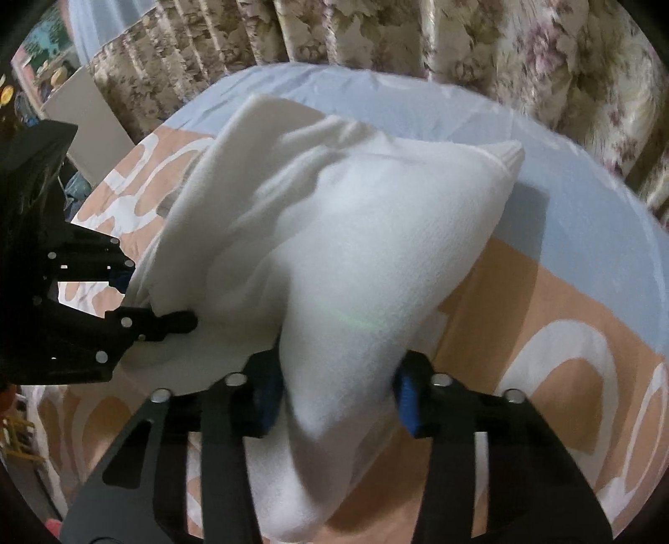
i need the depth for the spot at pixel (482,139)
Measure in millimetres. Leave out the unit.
218
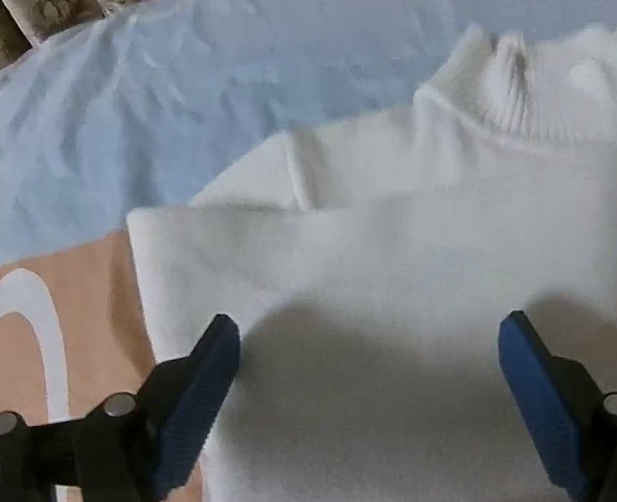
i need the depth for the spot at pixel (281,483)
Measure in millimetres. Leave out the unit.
120
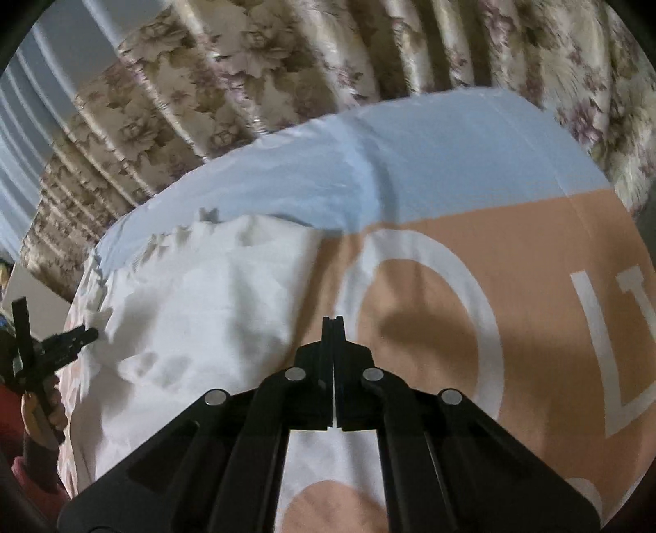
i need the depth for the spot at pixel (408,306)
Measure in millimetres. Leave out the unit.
142
